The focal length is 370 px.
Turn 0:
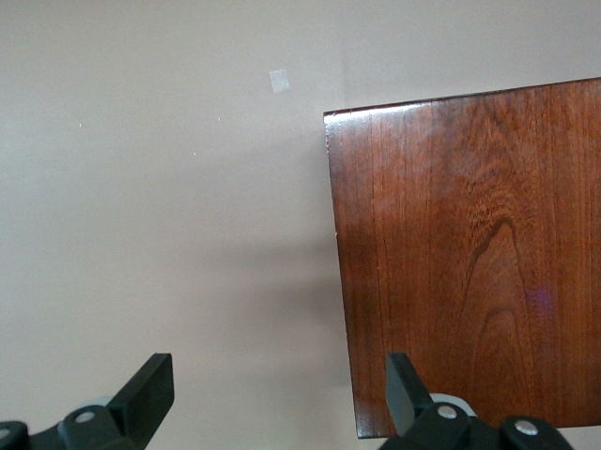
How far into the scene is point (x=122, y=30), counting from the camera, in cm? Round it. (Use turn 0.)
Approximately 53 cm.
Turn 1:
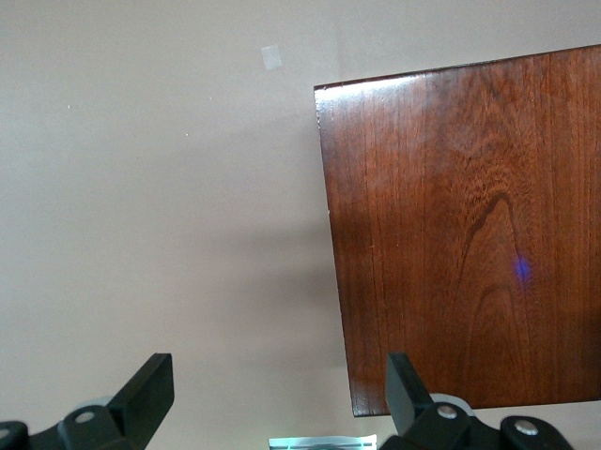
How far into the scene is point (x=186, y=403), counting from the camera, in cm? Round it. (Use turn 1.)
About 66 cm.
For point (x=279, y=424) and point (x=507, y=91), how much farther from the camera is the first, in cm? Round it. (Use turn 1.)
By about 35 cm.
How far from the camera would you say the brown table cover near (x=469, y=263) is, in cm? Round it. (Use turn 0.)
35 cm.
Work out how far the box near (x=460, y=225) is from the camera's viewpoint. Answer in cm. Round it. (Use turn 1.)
I'd estimate 34 cm.
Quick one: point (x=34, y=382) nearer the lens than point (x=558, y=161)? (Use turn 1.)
No.
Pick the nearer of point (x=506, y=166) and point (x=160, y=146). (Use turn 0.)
I'd say point (x=506, y=166).
